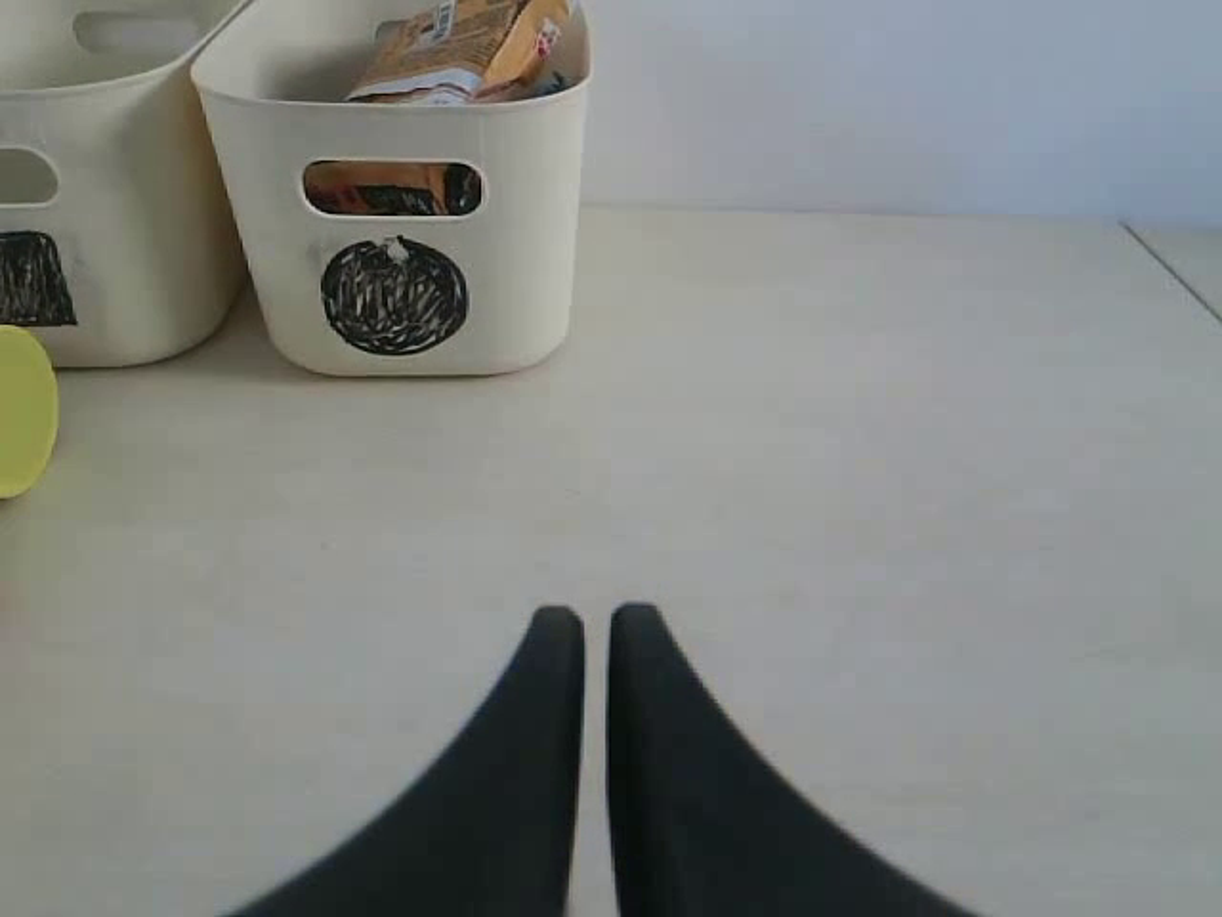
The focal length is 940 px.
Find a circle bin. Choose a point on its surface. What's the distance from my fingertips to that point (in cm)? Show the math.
Where the fingertips would meet: pixel (604, 670), depth ~ 12.0 cm
Circle bin: pixel (535, 230), depth ~ 43.8 cm
Forward = object depth - fingertip depth = 43.8 - 12.0 = 31.8 cm
Right of the fingertips ~ -3.3 cm
Down from the fingertips ~ -12.0 cm
Distance = sqrt(forward**2 + right**2 + down**2) = sqrt(31.8**2 + (-3.3)**2 + (-12.0)**2) = 34.1 cm
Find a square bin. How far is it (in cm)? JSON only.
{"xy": [115, 230], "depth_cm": 43.5}
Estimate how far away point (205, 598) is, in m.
0.360
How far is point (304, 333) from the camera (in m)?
0.460
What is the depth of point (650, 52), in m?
0.608
